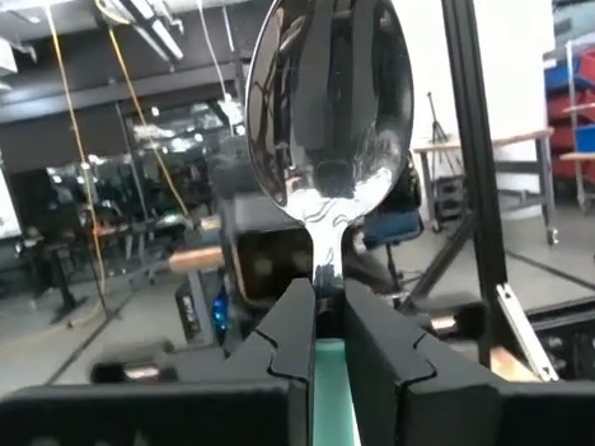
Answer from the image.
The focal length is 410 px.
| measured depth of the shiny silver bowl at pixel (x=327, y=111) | 10 centimetres |
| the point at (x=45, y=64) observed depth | 446 centimetres |
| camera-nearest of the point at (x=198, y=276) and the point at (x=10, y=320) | the point at (x=198, y=276) |
